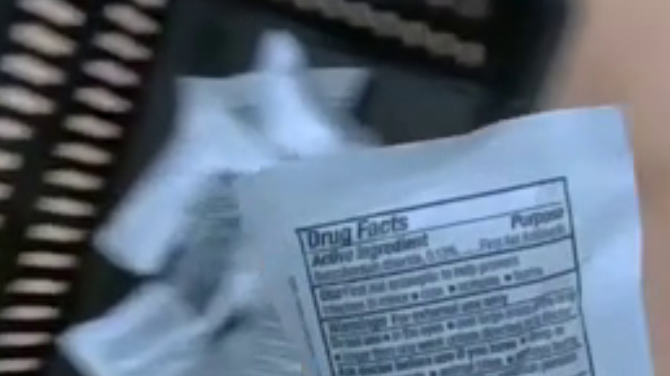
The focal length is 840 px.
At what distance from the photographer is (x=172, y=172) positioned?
0.20 metres

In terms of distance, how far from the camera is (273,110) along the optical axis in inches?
7.85

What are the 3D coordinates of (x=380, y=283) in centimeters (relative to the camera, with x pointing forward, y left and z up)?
(9.9, -0.6, -1.1)

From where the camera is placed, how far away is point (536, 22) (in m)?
0.16

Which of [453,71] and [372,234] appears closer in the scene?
[372,234]

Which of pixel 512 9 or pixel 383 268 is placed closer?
pixel 383 268

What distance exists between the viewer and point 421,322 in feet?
0.32

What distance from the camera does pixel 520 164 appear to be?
0.320ft

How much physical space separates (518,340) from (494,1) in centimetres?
9.0

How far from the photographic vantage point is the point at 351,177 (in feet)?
0.33

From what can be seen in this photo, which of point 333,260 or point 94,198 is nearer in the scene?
point 333,260

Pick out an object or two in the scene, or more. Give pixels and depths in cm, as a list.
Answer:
- black basket [9, 312]: 20.5 cm

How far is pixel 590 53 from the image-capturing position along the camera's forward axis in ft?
0.69

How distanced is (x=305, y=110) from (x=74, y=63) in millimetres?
53

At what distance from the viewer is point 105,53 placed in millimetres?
208

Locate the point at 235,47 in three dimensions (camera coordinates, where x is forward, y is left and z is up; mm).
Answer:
(221, 24, 34)

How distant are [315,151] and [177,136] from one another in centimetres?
4.0

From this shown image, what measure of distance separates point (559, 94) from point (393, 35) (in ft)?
0.15
